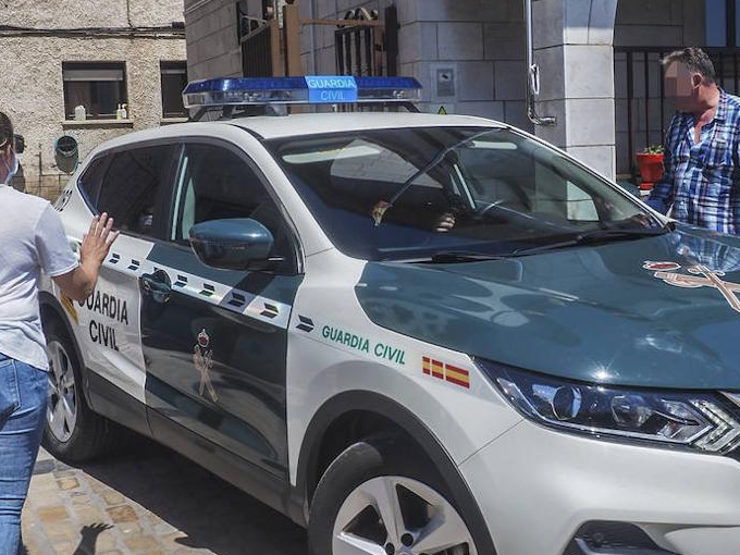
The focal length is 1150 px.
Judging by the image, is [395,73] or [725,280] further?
[395,73]

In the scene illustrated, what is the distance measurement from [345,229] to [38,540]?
2.02 meters

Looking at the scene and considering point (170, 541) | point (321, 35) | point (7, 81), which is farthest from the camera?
point (7, 81)

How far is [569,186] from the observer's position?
4.66 meters

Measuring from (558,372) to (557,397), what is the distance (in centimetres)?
6

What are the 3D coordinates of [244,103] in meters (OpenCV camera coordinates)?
(-0.56, -0.77, 5.11)

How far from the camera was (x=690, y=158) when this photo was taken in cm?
565

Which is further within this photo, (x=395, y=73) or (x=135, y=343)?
(x=395, y=73)

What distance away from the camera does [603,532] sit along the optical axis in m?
2.89

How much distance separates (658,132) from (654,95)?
391 millimetres

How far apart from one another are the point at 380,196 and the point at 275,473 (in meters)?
1.05

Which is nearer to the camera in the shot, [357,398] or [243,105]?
[357,398]

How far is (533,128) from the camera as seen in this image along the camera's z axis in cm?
982

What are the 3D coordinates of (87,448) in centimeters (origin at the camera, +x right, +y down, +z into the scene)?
(-140, 85, 567)

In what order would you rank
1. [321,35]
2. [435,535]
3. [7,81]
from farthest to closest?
[7,81] → [321,35] → [435,535]

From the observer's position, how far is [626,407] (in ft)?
9.61

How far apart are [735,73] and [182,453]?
8.52 metres

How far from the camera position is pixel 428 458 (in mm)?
3225

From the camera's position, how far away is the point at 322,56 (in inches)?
517

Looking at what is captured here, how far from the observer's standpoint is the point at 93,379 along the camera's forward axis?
17.3ft

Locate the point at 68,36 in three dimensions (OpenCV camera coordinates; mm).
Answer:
(-7135, -5691, 27372)

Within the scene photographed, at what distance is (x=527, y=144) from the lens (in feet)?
15.9

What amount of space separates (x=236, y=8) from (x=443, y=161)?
41.1 feet
